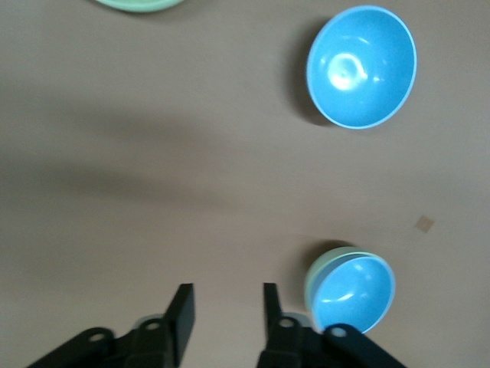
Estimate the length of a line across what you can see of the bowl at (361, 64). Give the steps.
Actual size ~ 13.1 cm
Edges: (306, 67), (416, 67)
Size in the image = 416 - 306 = 110 px
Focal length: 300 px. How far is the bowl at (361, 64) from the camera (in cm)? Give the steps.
Distance = focal length * actual size / size in the image = 300 * 13.1 / 110 = 35.7 cm
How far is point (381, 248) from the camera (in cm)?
49.0
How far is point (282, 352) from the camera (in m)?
0.09
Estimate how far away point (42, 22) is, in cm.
33.6
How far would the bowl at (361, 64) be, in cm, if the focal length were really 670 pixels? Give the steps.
Distance = focal length * actual size / size in the image = 670 * 13.1 / 110 = 79.8 cm
